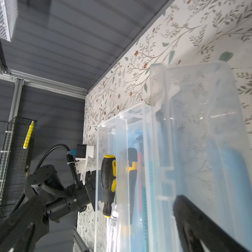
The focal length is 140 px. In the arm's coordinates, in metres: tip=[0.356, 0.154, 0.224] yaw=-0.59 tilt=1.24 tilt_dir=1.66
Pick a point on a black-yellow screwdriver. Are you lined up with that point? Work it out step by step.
Black-yellow screwdriver: pixel (108, 174)
Going straight down, the gripper lands at: (245, 190)
Gap right in the image ≈ -0.152 m
Gap up in the image ≈ 0.022 m
Image right, in the arm's axes = (cos(yaw), sin(yaw)) = (cos(-0.59), sin(-0.59)) = (0.831, -0.556)
Image up, in the arm's axes = (-sin(yaw), cos(yaw)) = (0.556, 0.831)
Move = gap right · image right + gap up · image up = -0.152 · (0.831, -0.556) + 0.022 · (0.556, 0.831) = (-0.114, 0.103) m
Target = tip + move = (0.356, 0.154) + (-0.114, 0.103) = (0.242, 0.257) m
Distance to move = √((-0.114)² + 0.103²) = 0.154 m
Lined up (within 0.02 m)? 0.154 ≥ 0.02, so no
